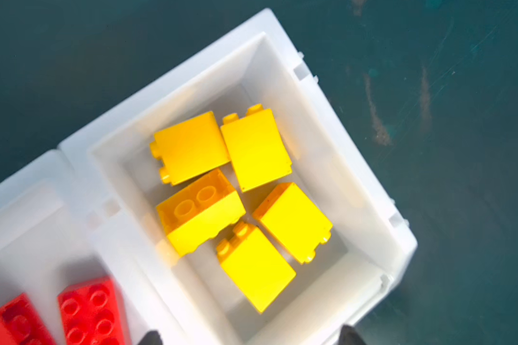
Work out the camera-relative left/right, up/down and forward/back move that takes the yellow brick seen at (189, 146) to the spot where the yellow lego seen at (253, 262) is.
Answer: Right: 1.5 in, down: 2.6 in and forward: 0.1 in.
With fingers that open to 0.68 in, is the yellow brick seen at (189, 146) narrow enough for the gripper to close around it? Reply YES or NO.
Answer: NO.
